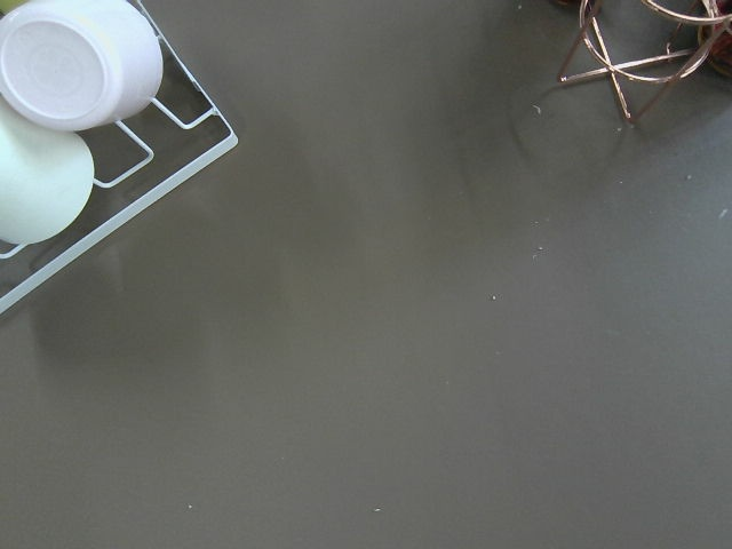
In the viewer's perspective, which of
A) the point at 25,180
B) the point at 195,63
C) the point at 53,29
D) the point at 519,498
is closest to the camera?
the point at 53,29

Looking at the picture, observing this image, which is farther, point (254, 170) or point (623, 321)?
point (254, 170)

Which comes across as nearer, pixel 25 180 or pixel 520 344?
pixel 25 180

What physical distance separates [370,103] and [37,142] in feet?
0.738

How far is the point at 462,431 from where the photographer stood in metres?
0.356

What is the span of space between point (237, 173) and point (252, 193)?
20 mm

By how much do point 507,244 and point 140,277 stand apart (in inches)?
10.41

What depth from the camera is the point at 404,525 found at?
13.61 inches

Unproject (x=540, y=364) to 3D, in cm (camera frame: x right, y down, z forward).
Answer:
(11.9, 5.9, 36.3)

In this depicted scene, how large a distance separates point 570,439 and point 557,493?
0.116 feet

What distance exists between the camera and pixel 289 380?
1.200 ft

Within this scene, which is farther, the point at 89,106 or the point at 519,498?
the point at 519,498

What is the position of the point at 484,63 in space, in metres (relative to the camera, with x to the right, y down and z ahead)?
(0.090, -0.164, 0.407)

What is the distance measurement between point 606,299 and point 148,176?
1.123 ft

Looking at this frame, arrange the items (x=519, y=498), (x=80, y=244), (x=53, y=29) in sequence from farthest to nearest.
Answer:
(x=80, y=244) → (x=519, y=498) → (x=53, y=29)

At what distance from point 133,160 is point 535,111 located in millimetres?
303

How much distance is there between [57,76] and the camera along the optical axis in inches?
9.96

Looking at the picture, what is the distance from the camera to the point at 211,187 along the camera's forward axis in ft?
1.295

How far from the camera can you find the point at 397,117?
401 millimetres

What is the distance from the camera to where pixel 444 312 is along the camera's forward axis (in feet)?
1.219

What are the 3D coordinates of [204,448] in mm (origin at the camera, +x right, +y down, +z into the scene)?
(-109, 115, 359)

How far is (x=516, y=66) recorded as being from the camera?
0.405 m

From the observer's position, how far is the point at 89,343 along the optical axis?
375 mm
